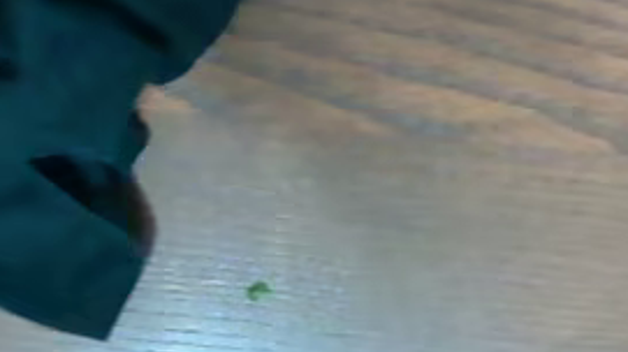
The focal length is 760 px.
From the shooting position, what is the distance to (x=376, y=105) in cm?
28.4

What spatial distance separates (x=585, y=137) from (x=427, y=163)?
6.3 cm

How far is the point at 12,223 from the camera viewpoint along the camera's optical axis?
258 mm

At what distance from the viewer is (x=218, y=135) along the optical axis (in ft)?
0.924

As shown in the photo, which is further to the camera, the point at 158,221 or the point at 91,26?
the point at 158,221

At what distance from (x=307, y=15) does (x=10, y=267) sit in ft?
0.455

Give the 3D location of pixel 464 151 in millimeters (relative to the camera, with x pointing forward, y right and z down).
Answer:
(284, 58, -9)

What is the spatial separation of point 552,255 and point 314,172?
96mm

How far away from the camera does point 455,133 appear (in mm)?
284

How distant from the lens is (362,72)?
284 mm

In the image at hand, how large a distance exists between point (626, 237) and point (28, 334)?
8.89 inches

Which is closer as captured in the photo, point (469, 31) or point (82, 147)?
point (82, 147)

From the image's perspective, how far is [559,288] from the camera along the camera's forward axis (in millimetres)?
283

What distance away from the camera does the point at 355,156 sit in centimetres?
28.3

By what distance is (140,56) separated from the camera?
254 millimetres

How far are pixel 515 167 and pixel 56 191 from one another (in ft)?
0.539

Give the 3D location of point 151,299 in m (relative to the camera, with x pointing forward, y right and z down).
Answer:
(0.279, -0.059, 0.045)

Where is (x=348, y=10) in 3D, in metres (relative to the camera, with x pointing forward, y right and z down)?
(0.285, 0.014, -0.063)

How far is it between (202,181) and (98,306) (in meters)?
0.057

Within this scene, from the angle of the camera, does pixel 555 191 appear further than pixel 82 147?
Yes

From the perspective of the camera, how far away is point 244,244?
0.921 feet
